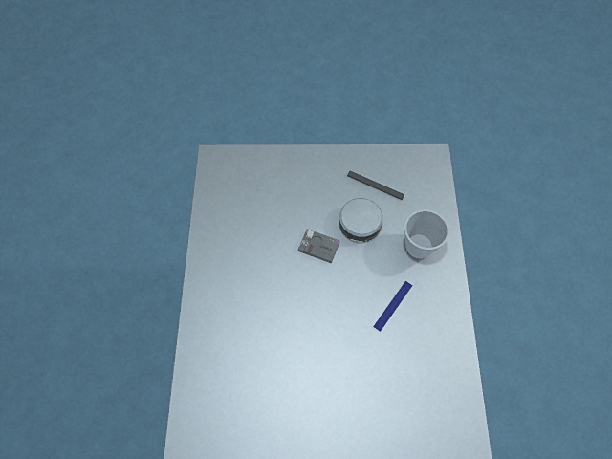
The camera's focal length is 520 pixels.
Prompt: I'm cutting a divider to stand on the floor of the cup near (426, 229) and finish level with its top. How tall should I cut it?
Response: around 72 mm

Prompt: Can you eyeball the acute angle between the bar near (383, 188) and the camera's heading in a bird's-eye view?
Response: around 60°

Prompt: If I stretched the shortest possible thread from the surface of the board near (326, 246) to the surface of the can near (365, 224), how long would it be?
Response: around 16 mm

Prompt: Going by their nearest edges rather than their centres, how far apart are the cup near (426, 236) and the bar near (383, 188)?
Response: around 77 mm

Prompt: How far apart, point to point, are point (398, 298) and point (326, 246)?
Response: around 169 mm

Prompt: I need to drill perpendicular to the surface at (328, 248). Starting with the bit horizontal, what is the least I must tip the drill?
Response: around 90°

